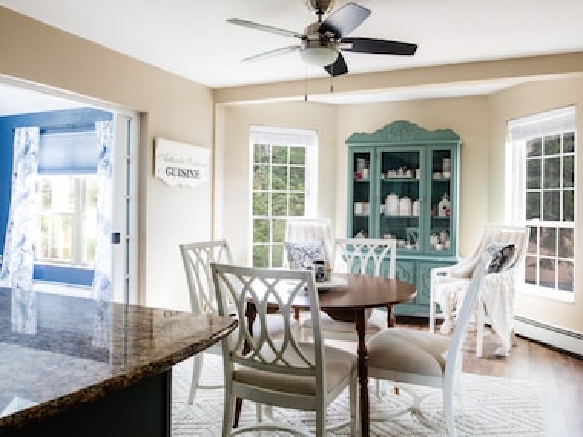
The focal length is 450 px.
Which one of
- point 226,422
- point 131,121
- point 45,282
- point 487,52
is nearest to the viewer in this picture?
point 226,422

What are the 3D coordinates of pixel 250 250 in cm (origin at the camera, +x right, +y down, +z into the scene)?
(-43, 35, 505)

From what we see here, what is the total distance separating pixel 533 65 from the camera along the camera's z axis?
3.36m

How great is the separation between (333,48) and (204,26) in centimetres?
109

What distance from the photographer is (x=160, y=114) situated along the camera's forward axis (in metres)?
4.10

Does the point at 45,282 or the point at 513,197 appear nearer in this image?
the point at 513,197

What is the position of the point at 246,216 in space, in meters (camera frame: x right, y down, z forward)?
(-0.48, -0.02, 4.99)

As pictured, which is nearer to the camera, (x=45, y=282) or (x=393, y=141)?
(x=393, y=141)

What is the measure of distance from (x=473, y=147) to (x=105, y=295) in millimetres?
4008

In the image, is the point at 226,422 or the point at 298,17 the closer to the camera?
the point at 226,422

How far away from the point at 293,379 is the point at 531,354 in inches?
104

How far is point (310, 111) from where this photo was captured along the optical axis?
5203 millimetres

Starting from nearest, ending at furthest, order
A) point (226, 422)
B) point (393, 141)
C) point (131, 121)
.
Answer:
point (226, 422) < point (131, 121) < point (393, 141)

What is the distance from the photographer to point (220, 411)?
9.03ft

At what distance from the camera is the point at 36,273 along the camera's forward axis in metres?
6.35

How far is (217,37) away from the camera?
3254 millimetres

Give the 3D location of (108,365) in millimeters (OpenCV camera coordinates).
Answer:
(-337, 273, 875)

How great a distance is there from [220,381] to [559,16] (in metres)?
3.25

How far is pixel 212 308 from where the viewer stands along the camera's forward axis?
9.73ft

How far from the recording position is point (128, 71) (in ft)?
12.3

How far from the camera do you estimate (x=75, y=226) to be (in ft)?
20.1

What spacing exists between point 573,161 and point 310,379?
319cm

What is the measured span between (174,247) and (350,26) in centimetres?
275
